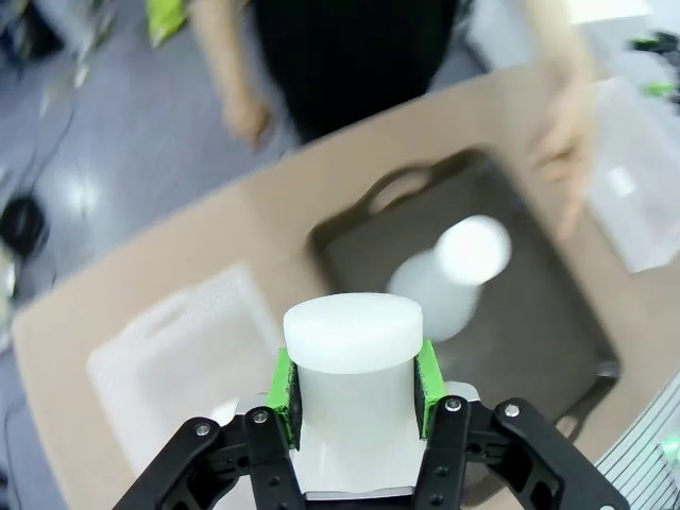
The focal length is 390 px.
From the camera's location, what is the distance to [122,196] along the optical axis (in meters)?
1.46

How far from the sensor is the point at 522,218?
19.03 inches

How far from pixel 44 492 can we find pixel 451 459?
189.6cm

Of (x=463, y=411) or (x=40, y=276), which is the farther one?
(x=40, y=276)

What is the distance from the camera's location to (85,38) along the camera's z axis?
165.7 cm

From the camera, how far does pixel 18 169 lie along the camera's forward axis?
1515 mm

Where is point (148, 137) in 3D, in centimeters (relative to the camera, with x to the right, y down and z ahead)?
(-87.7, -56.2, 155.5)

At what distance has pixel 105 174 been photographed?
58.77 inches

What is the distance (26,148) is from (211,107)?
3.793 ft

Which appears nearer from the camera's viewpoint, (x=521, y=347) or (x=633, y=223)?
(x=521, y=347)

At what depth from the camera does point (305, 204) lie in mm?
498

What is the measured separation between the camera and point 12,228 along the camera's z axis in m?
1.34

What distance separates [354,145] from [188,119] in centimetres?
136.5

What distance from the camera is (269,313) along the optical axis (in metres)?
0.45

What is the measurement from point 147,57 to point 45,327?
1878 mm

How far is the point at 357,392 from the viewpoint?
0.13 metres

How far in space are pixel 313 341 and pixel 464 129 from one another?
1.660 ft

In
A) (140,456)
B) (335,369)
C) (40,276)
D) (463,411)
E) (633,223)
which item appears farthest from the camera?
(40,276)

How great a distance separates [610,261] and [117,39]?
2.58 m

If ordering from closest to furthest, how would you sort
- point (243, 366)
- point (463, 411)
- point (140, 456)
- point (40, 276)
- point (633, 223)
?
1. point (463, 411)
2. point (140, 456)
3. point (243, 366)
4. point (633, 223)
5. point (40, 276)

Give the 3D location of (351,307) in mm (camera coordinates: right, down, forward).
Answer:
(4, 18, 147)

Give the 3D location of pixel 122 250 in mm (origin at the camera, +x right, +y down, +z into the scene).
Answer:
(-300, -14, 476)
